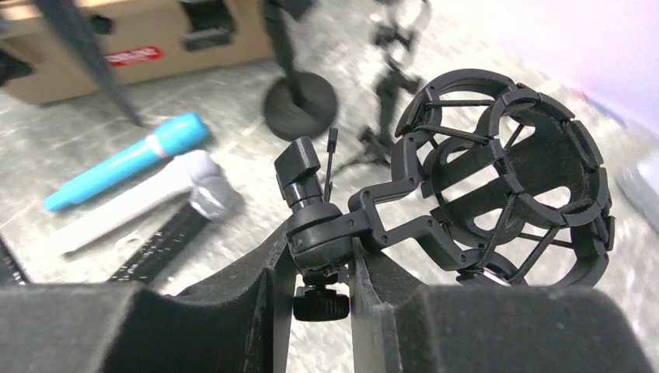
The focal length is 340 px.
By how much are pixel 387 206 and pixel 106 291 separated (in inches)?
16.51

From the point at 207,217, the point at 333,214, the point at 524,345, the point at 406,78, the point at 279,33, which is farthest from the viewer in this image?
the point at 207,217

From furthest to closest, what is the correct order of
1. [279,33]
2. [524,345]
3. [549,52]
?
[549,52], [279,33], [524,345]

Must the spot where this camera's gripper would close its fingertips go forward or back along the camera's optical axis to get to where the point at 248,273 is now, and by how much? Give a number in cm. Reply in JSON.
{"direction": "back", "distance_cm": 6.3}

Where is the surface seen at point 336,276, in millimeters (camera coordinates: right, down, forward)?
(0, 32, 120)

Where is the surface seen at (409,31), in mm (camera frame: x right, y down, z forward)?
(57, -118, 259)

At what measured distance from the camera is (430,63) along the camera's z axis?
19.93 inches

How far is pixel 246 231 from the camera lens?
0.443 meters

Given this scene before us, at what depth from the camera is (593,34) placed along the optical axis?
1.376ft

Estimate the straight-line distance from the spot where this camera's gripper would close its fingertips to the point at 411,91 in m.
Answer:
0.176

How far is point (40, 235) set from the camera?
0.456 metres

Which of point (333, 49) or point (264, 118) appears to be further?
point (333, 49)

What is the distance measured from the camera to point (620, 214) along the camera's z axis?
42.3cm

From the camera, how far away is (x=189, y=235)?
1.361ft

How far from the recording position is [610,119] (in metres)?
0.464

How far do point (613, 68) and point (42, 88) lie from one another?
2.552ft

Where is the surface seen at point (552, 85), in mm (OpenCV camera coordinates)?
(316, -145, 485)

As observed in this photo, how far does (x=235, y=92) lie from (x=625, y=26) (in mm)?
506

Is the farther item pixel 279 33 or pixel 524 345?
pixel 279 33

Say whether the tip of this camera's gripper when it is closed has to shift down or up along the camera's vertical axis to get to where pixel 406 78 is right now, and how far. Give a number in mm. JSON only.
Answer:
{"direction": "up", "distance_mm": 105}

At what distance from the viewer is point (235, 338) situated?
59 mm

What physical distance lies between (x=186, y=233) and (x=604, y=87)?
587 millimetres

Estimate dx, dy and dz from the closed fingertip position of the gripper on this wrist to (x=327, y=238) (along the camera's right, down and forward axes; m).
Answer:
(0.003, -0.002, -0.041)

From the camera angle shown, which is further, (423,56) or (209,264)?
(423,56)

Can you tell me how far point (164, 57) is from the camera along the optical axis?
470mm

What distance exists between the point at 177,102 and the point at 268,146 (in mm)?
164

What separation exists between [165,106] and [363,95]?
0.298 m
